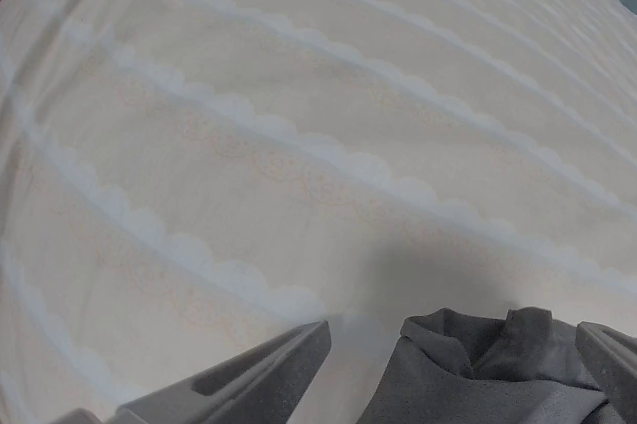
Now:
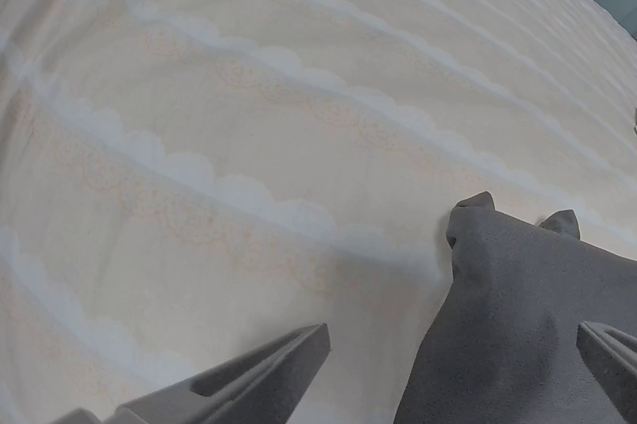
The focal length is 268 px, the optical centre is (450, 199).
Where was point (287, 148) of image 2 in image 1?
[230, 206]
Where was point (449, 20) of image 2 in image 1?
[435, 40]
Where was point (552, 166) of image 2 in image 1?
[540, 211]
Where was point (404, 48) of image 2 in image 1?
[372, 80]
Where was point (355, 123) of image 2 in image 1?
[300, 176]
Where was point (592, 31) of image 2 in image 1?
[617, 39]
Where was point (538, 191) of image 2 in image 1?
[516, 243]
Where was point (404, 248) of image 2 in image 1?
[337, 314]
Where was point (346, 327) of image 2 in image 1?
hidden
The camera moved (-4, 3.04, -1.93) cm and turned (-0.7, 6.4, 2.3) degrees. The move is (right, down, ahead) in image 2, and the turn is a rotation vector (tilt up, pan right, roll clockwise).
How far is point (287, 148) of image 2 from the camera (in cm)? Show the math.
In image 1: (230, 206)
Lens distortion: too large to triangulate
Depth ≈ 11.2 cm
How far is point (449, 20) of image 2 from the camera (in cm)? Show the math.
In image 1: (435, 40)
Lens distortion: too large to triangulate
Depth ≈ 22.0 cm
